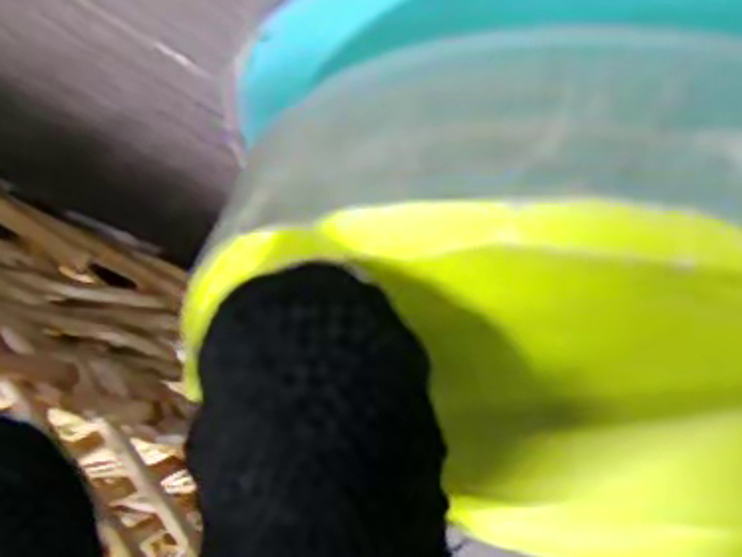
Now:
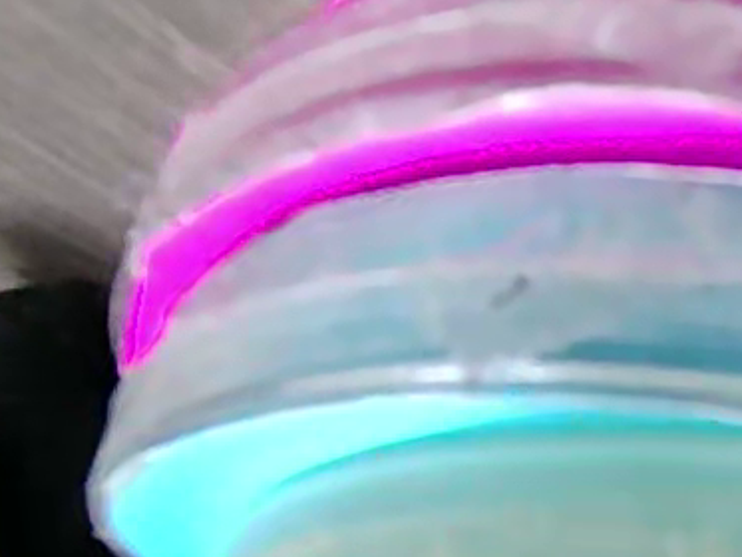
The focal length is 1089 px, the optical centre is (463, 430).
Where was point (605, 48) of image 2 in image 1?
out of view
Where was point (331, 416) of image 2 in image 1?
out of view
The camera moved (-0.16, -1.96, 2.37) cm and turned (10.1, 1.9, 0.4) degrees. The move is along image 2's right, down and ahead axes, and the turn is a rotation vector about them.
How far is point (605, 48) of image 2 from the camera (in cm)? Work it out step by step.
In image 1: out of view, so can't triangulate
Depth by eye ≈ 6.5 cm
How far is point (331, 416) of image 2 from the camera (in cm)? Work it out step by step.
In image 1: out of view, so can't triangulate
Depth by eye ≈ 6.5 cm
